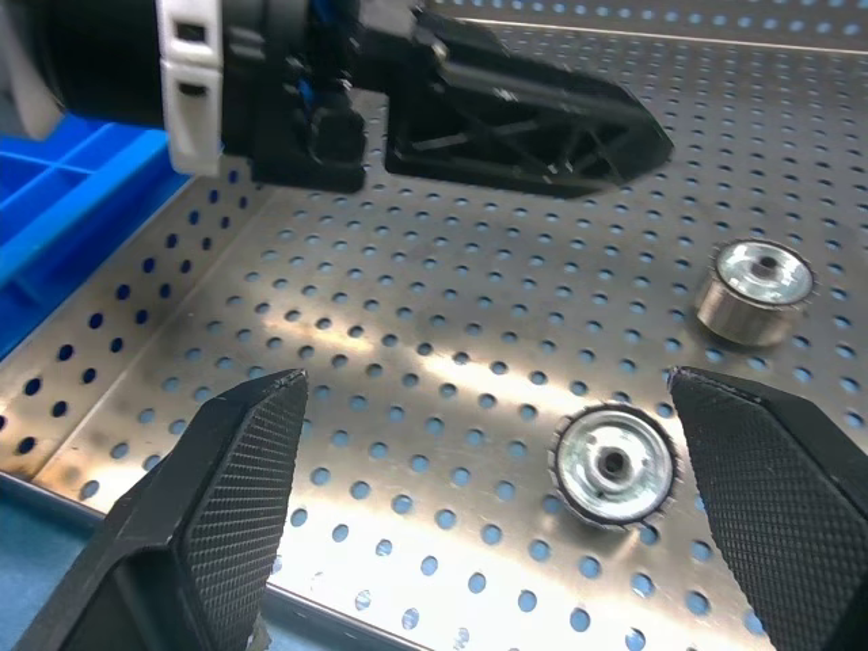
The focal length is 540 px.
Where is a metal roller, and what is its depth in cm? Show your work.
Location: (757, 288)
Edges: (735, 342), (776, 243)
Size in pixels = √((776 − 735)² + (342 − 243)²) = 107 px
Real size ≈ 4.7 cm
Depth = focal length × real size ÷ size in pixels = 540 × 4.7 ÷ 107 = 23.7 cm
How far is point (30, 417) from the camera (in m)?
0.226
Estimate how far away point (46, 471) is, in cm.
22.8
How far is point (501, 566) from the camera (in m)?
0.188
